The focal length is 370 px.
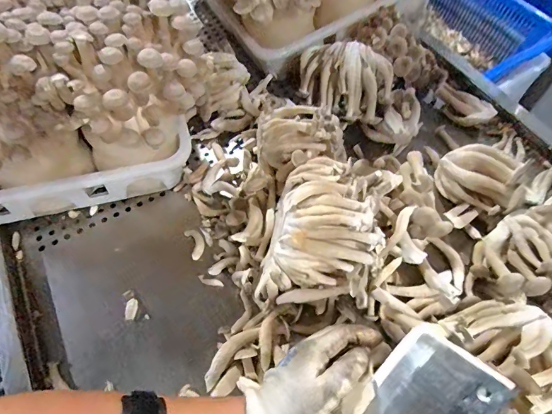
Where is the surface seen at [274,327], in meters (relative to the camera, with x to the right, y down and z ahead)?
(-0.002, 0.156, 0.483)

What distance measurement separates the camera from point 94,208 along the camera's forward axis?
2.023 ft

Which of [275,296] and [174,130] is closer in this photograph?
[275,296]

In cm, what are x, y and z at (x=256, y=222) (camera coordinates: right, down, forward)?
(-2.9, 2.2, 54.3)

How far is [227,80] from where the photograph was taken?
68.1 centimetres

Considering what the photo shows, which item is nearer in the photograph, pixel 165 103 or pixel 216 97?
pixel 165 103

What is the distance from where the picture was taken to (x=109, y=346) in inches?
19.94

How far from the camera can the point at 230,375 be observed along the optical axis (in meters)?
0.468

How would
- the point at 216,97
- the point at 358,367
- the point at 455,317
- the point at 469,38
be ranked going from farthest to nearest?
the point at 469,38 > the point at 216,97 > the point at 455,317 > the point at 358,367

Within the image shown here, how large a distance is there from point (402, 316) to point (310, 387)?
19.5 centimetres

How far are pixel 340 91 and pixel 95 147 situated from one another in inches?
15.46

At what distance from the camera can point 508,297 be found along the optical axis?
485 millimetres

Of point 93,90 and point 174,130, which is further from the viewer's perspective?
point 174,130

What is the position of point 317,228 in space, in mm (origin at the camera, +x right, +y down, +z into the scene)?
(46, 23, 406)

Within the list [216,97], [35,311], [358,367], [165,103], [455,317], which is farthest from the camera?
[216,97]

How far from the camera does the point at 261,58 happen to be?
0.697 metres

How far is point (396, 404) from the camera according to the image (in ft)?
1.151

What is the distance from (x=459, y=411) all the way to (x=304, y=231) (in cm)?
21.7

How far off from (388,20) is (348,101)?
169 mm

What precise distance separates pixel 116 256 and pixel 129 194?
102 millimetres

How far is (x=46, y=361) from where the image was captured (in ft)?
1.624

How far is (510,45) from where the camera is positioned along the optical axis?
121.4cm

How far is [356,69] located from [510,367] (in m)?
0.463
